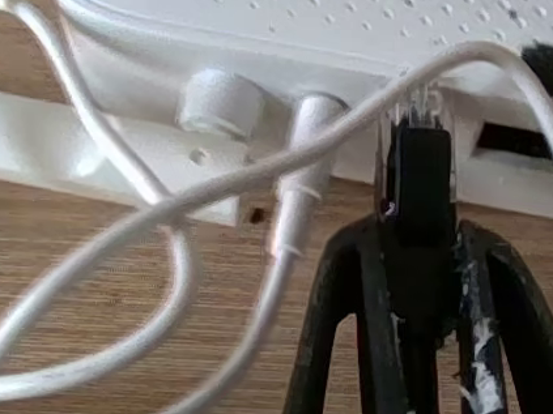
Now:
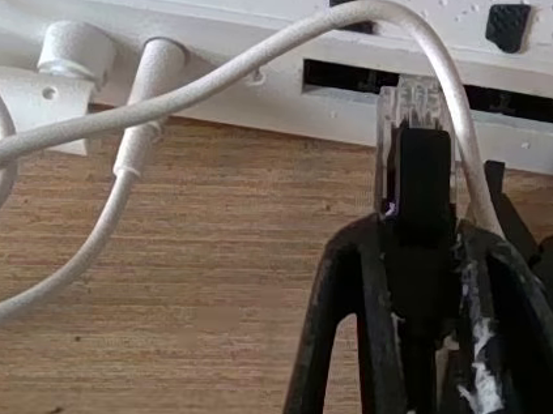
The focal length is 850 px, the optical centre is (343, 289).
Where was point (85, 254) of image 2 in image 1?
[244, 352]
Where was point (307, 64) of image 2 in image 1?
[486, 128]
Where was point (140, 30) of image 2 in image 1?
[297, 84]
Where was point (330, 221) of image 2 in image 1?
hidden
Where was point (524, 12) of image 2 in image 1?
out of view
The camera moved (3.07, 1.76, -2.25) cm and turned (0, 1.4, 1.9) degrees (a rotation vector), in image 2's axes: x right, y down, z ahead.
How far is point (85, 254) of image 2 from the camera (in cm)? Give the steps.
In image 1: (244, 352)
Lens distortion: small
With the camera's turn undone = (244, 352) rotated by (0, -1.4, -1.9) degrees = (225, 356)
Parallax in x = 225 - 85 = 140 px
Pixels from centre = 225 - 343 = -118 px
Depth = (focal length * move right - pixels from centre * move ahead) / parallax = (850 * 3.07 - (-118) * (-2.25)) / 140 = (2609.5 - 265.5) / 140 = 2344 / 140 = 16.7 cm
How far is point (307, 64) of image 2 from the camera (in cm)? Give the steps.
In image 1: (486, 128)
Lens distortion: small
With the camera's turn undone = (486, 128) rotated by (0, -1.4, -1.9) degrees = (459, 124)
Parallax in x = 459 - 307 = 152 px
Pixels from centre = 459 - 343 = 116 px
Depth = (focal length * move right - pixels from centre * move ahead) / parallax = (850 * 3.07 - 116 * (-2.25)) / 152 = (2609.5 - (-261)) / 152 = 2870.5 / 152 = 18.9 cm
